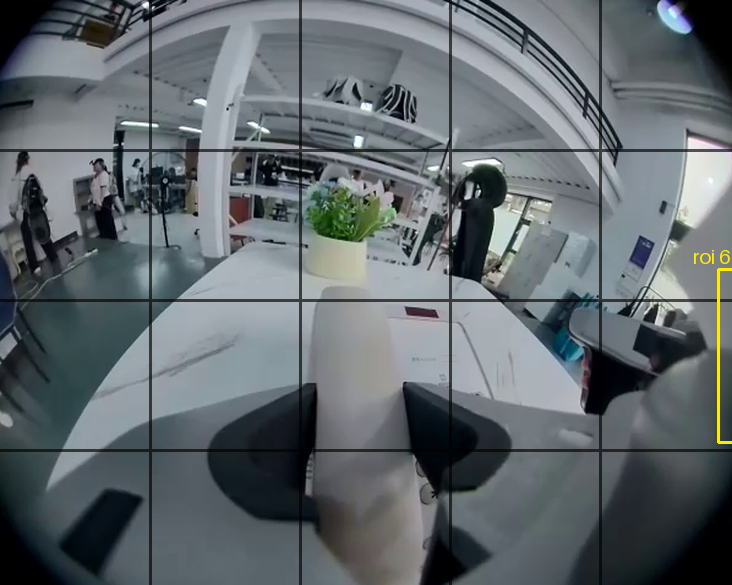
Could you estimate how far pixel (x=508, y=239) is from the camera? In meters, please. ~3.85 meters
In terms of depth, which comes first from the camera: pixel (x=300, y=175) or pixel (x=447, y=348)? Pixel (x=447, y=348)
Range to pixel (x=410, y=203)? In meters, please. ~2.11 meters
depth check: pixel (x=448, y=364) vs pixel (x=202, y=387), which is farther Pixel (x=448, y=364)
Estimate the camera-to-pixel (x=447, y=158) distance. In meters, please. ~1.35 meters
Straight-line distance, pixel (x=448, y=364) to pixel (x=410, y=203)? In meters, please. ~2.27 meters
